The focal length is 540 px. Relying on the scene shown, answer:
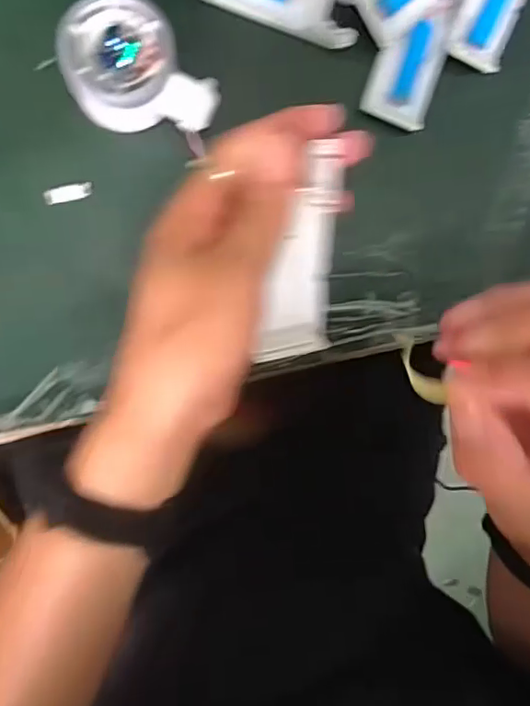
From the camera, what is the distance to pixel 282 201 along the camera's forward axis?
0.762 feet

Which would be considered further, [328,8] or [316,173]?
[328,8]

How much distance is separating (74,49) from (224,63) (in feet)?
1.26

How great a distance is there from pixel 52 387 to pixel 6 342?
0.159 ft

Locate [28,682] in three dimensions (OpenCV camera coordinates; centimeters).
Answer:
(-11.5, 16.0, 26.4)

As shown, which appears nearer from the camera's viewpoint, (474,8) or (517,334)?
(517,334)

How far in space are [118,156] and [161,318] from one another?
9.11 inches

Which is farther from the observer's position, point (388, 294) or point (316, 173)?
point (388, 294)

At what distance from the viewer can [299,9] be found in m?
0.34

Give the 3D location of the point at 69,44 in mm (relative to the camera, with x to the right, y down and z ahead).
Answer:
(-103, -163, 286)

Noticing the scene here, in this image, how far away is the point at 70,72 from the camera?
291 mm

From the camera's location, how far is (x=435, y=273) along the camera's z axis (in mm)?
400

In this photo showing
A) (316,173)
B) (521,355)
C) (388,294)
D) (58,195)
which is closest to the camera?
(521,355)

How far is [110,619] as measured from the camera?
281 millimetres

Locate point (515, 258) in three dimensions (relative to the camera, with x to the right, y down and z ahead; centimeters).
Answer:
(17.3, -6.5, 37.4)

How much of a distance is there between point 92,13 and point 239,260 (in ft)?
0.57

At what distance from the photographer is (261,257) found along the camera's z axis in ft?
0.77

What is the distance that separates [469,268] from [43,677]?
35.8 cm

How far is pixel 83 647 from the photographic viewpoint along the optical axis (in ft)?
0.91

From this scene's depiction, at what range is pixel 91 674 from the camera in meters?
0.28

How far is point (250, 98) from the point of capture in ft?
2.16

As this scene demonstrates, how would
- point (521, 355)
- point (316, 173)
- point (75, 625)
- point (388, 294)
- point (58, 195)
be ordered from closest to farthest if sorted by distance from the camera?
point (521, 355)
point (316, 173)
point (75, 625)
point (58, 195)
point (388, 294)

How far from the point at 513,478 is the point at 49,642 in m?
0.23
